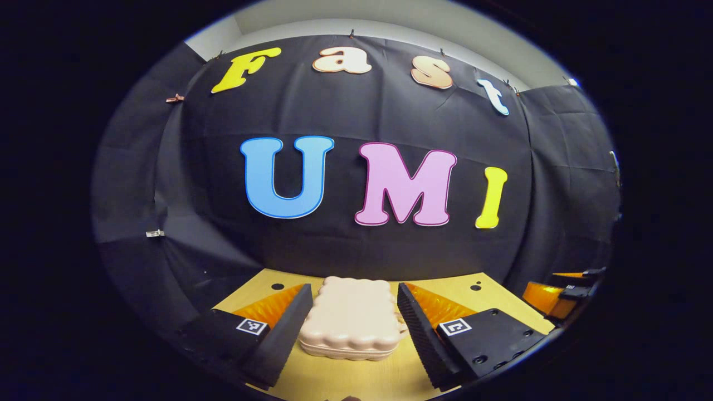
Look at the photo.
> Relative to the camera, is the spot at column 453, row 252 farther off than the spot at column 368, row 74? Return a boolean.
true
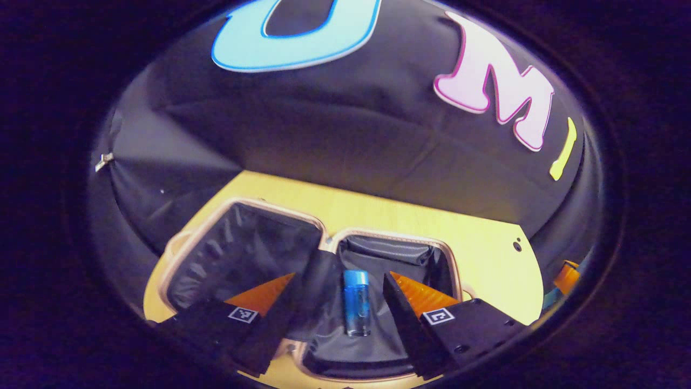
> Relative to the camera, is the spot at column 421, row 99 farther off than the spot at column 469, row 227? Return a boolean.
false
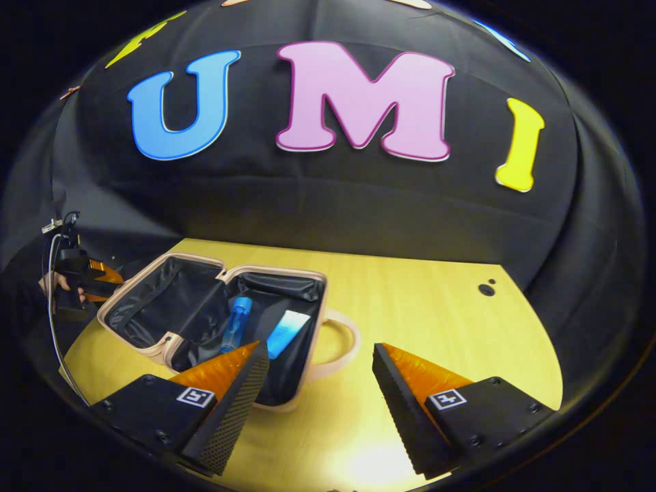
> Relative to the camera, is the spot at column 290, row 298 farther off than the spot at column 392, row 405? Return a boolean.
true
